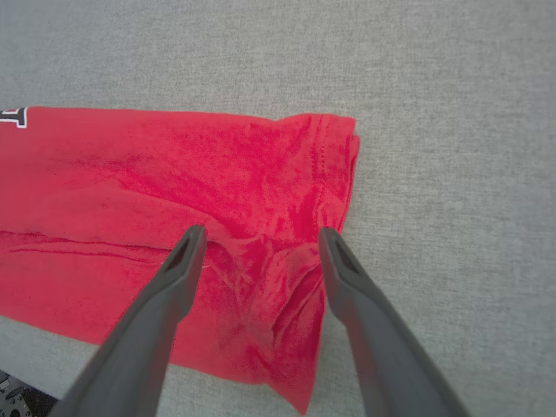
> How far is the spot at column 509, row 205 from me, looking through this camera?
Roughly 13.6 cm.
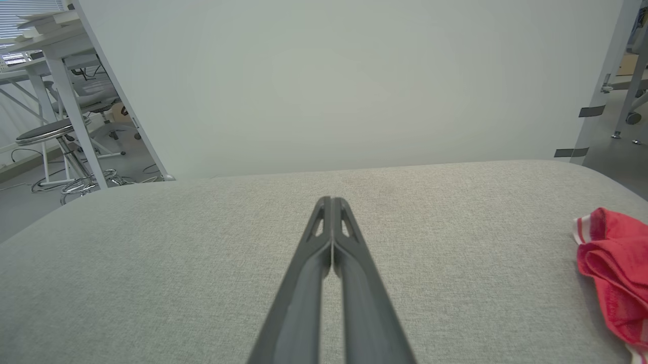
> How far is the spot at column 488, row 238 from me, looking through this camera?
Roughly 26.4 cm.
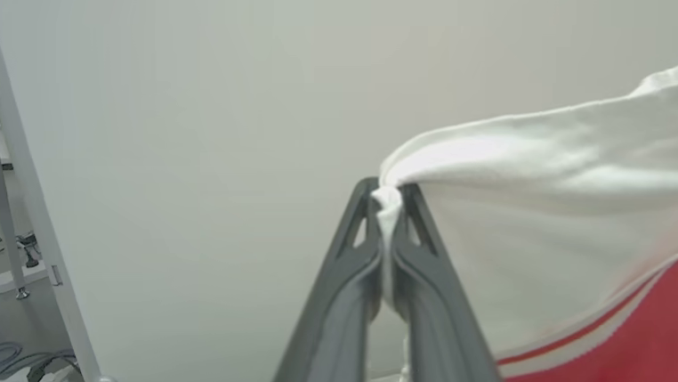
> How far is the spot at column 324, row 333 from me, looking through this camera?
Roughly 6.7 cm.
